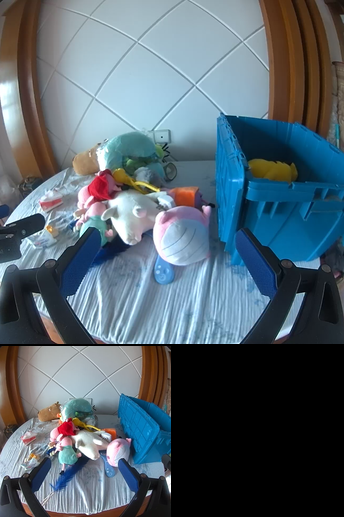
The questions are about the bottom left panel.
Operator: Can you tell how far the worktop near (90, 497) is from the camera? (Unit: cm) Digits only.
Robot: 28.2
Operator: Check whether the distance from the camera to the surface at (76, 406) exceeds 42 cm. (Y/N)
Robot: Y
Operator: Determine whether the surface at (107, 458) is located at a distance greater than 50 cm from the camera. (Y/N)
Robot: N
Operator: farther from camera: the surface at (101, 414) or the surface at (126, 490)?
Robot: surface at (101, 414)
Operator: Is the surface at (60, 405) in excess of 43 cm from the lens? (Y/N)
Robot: Y
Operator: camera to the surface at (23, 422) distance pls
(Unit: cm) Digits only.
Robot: 82.6
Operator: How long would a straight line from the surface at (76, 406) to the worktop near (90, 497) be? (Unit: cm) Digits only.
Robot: 55.9
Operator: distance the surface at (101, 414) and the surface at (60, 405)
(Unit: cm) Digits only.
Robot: 48.6
